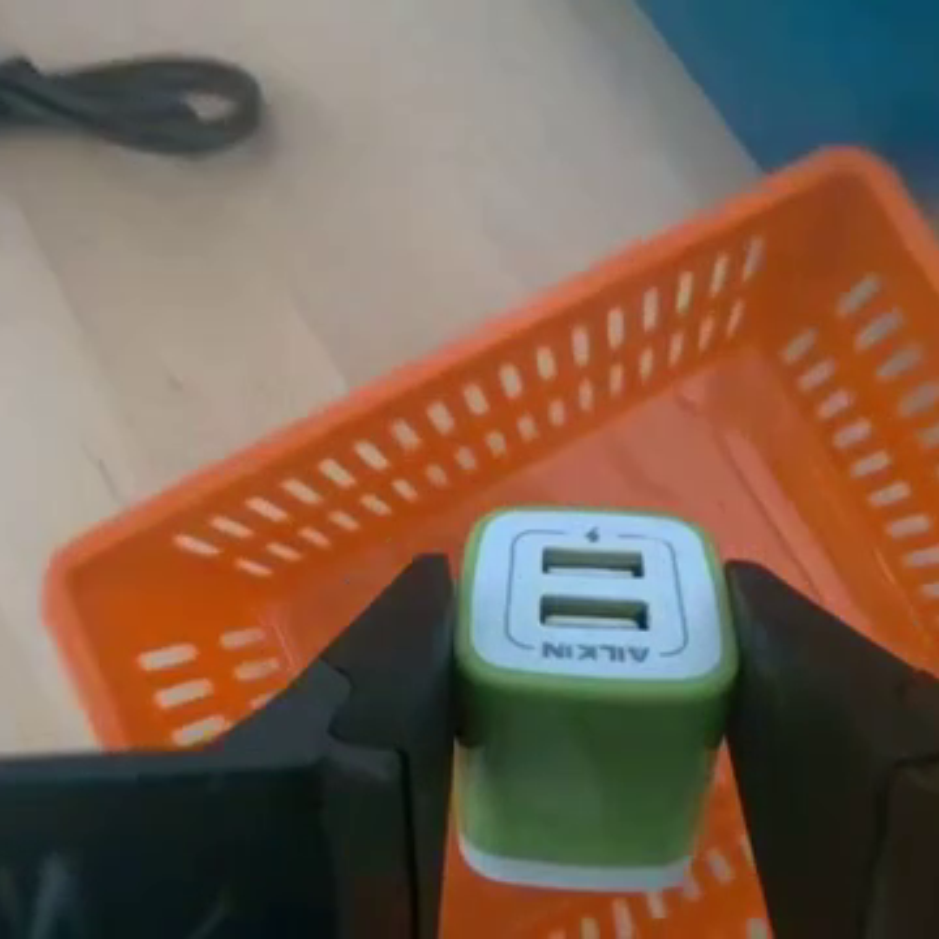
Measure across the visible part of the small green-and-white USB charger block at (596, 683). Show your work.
Real span ≈ 4.7 cm
Opposite edges: (593, 890), (599, 510)
Apparent span = √((599 − 593)² + (890 − 510)²) = 380 px
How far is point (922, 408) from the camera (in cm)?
14.9
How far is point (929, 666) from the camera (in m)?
0.17
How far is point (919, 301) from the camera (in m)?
0.14
